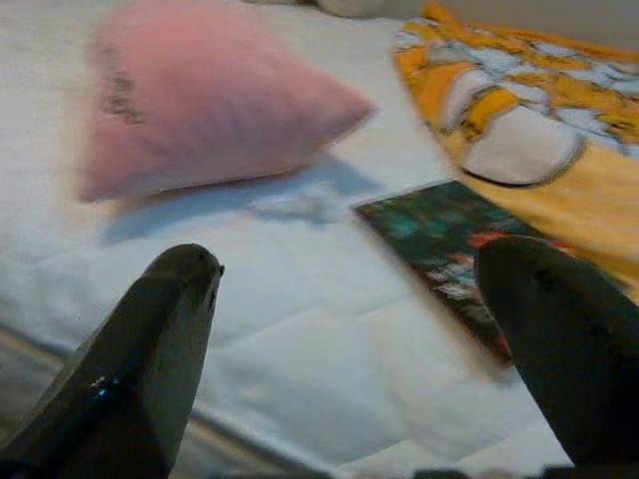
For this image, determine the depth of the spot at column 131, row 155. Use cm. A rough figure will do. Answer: 33
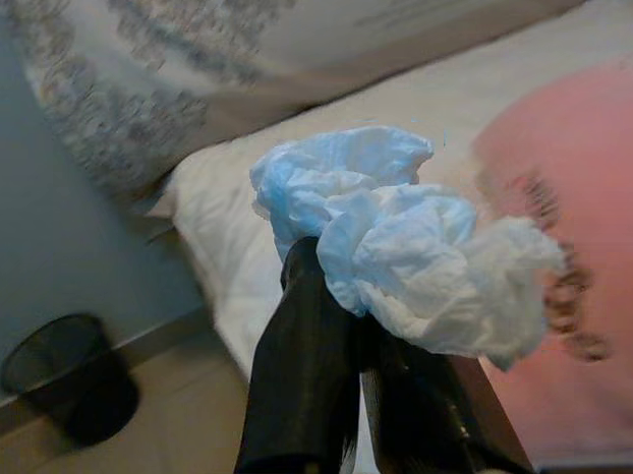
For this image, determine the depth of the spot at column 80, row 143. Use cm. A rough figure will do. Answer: 75
